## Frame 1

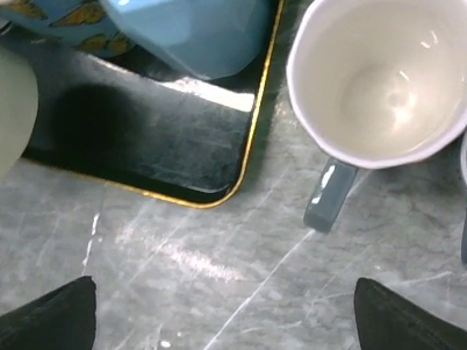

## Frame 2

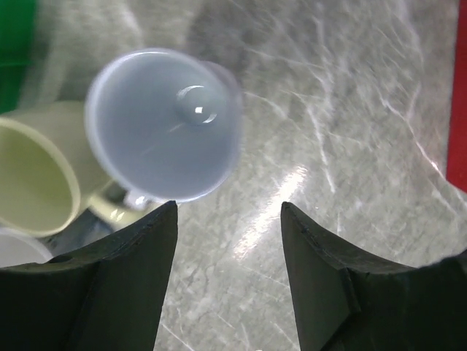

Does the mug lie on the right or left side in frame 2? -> left
